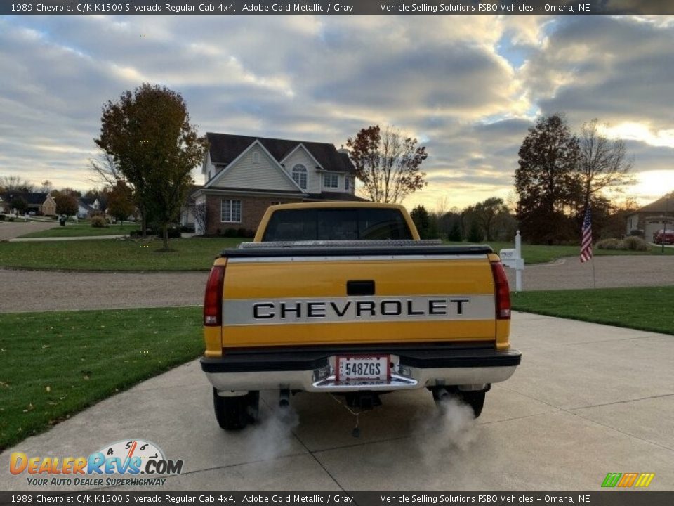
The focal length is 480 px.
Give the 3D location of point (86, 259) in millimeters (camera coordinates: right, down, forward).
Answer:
(-10835, 289, 20766)

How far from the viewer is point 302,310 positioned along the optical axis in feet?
10.3

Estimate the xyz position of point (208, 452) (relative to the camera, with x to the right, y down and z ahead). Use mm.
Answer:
(-936, 1455, 3506)

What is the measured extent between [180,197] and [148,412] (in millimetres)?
21820

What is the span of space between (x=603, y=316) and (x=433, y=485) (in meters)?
7.14

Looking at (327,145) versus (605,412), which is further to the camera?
(327,145)

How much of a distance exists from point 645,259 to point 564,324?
21.0 meters

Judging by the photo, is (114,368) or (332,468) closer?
(332,468)

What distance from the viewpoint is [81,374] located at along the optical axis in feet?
17.4

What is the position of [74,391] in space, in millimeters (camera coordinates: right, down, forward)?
(-2588, 1362, 4734)

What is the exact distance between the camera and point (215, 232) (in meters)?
36.7

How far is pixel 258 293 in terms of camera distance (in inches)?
123

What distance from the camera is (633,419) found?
403 cm

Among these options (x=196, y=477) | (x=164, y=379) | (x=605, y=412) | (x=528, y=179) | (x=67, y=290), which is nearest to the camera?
(x=196, y=477)

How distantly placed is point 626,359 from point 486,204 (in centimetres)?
5502

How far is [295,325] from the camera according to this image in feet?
10.3

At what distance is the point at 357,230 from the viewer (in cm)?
523

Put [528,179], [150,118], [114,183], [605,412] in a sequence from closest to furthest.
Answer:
[605,412] < [150,118] < [114,183] < [528,179]

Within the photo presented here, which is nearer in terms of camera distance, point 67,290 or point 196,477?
point 196,477

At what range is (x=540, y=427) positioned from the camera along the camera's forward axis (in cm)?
389

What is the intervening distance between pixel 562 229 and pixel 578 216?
2352 mm

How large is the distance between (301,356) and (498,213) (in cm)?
5793

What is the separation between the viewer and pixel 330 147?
45.3 meters
